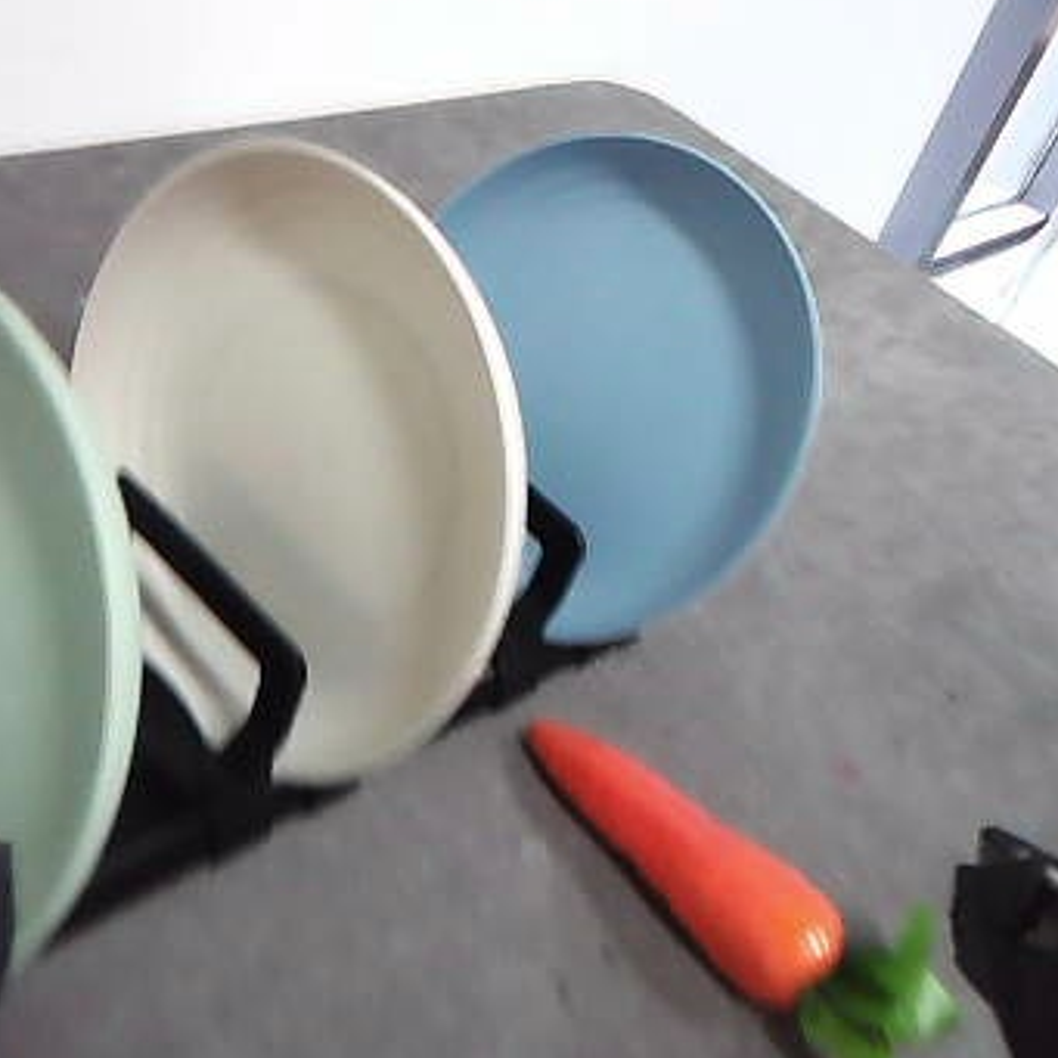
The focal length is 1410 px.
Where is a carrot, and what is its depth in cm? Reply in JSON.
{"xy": [860, 1000], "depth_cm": 46.8}
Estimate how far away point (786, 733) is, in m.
0.61
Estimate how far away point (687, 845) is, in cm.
51.1
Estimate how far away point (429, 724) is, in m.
0.43
